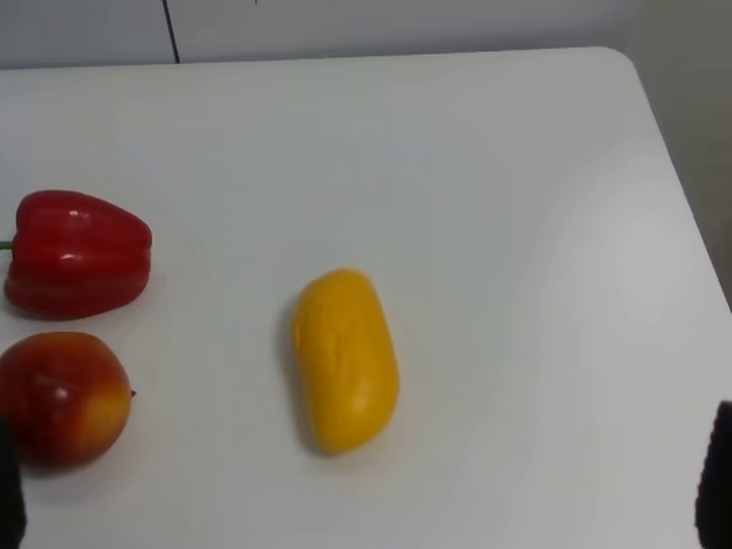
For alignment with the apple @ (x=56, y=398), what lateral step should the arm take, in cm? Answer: 15.5cm to the left
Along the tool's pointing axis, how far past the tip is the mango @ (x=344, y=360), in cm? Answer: ~31.5cm
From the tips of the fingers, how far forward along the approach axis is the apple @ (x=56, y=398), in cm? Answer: ~27.6cm
